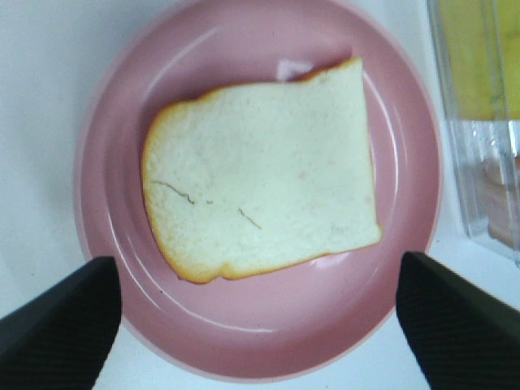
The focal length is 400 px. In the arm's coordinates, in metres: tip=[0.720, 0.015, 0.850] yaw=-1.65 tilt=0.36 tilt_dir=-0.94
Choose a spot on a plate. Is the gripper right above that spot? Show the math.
Plate: at (279, 324)
Spot straight below the gripper: (206, 214)
Gap right in the image ≈ 0.048 m
Gap up in the image ≈ -0.075 m
Image right, in the arm's axes = (cos(yaw), sin(yaw)) = (cos(-1.65), sin(-1.65)) = (-0.079, -0.997)
Image up, in the arm's axes = (-sin(yaw), cos(yaw)) = (0.997, -0.079)
Move = gap right * image right + gap up * image up = 0.048 * (-0.079, -0.997) + (-0.075) * (0.997, -0.079) = (-0.079, -0.042) m
New position = tip + move = (0.720, 0.015) + (-0.079, -0.042) = (0.641, -0.027) m
Distance to move = sqrt((-0.079)^2 + (-0.042)^2) = 0.089 m
Lined up (within 0.02 m)? 0.089 >= 0.02, so no
